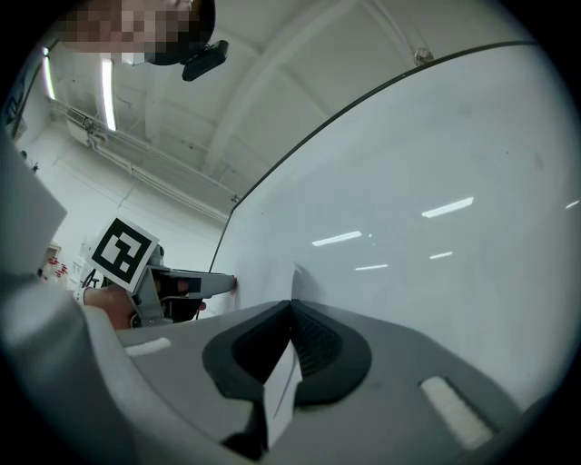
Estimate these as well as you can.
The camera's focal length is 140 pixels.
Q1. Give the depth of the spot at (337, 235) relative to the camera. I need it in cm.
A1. 10.9 centimeters

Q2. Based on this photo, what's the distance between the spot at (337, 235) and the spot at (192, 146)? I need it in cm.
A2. 359.1 centimeters

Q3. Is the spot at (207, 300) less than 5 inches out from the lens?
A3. nope

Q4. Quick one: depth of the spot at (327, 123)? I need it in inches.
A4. 8.5 inches

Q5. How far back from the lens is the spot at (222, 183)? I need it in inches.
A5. 125.1 inches

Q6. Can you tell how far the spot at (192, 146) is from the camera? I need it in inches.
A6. 90.5 inches

